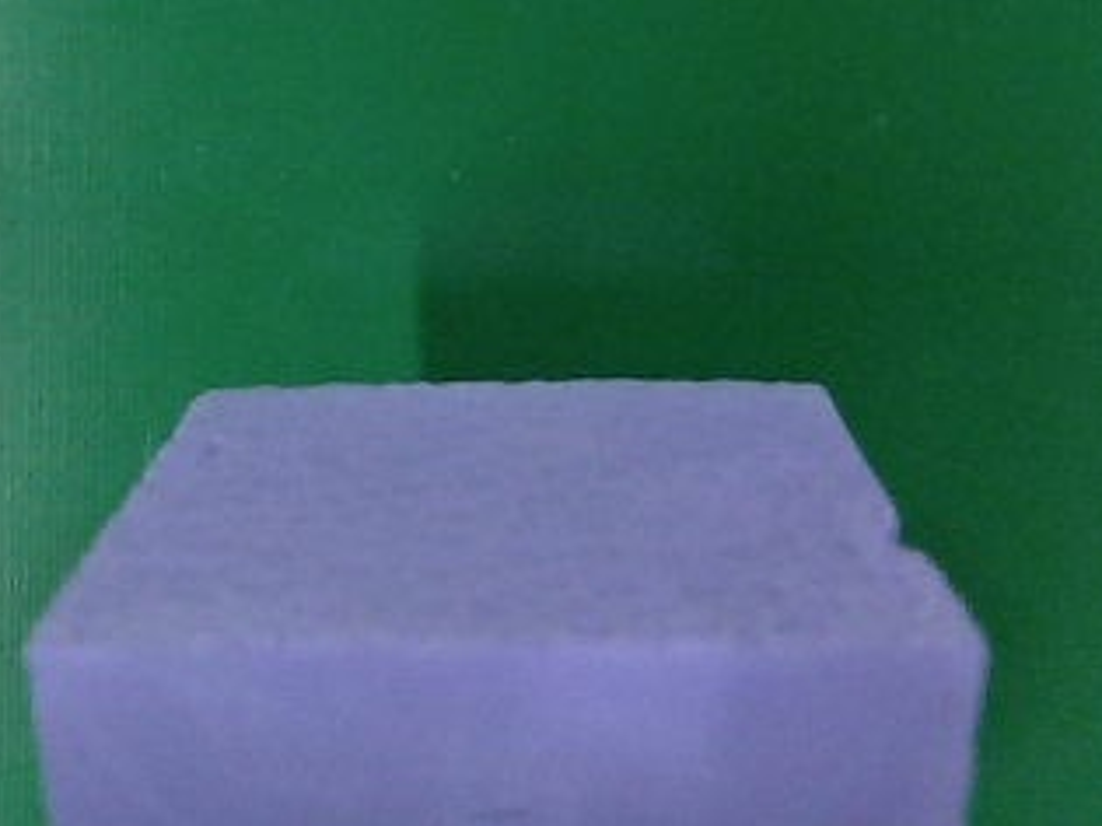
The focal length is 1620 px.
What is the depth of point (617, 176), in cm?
18.4
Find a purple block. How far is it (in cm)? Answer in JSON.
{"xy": [491, 719], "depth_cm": 11.8}
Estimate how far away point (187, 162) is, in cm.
18.8
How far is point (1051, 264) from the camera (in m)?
0.181
